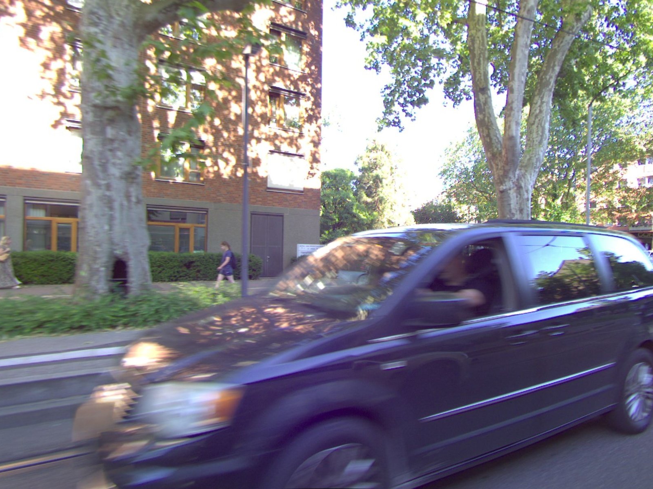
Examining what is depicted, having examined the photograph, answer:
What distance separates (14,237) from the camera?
14853mm

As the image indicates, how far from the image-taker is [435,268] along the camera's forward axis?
3958 millimetres

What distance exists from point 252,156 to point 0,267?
35.0 feet

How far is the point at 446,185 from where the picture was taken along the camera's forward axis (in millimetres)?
58369

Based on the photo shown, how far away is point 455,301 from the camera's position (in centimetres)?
240

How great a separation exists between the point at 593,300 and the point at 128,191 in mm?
6470

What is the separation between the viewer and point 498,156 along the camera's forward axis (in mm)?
11406

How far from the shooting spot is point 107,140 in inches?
252

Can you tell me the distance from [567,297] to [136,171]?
6.46 meters

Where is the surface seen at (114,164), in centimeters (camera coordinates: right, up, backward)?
(-337, 122, -644)

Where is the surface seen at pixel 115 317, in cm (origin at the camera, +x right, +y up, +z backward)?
(-312, -105, -600)

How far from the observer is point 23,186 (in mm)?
14989

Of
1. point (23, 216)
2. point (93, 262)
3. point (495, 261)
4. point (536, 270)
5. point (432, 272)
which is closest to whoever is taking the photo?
point (536, 270)

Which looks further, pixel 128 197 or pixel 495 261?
pixel 128 197

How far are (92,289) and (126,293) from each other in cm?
46

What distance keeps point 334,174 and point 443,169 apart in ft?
49.5

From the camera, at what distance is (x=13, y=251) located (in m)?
13.8

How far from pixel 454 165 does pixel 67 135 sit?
5165 centimetres

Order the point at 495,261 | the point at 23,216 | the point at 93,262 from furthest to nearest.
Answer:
the point at 23,216, the point at 93,262, the point at 495,261

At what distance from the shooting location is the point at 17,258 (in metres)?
13.4

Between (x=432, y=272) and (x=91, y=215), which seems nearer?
(x=432, y=272)

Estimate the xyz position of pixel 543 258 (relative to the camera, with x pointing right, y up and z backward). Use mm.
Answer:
(1604, -98, -2932)

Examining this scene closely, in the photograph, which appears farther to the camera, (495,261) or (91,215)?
(91,215)
